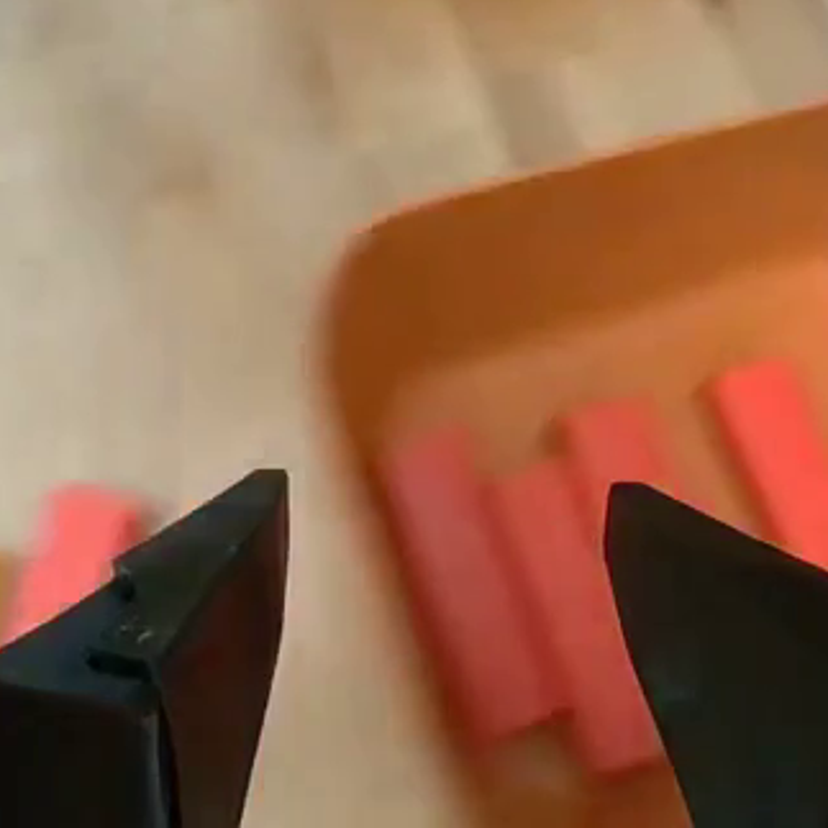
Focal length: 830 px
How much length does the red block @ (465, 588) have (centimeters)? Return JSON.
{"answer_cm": 7.4}
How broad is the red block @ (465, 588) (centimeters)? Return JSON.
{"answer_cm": 2.4}
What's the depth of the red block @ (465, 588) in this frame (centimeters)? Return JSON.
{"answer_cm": 20.5}
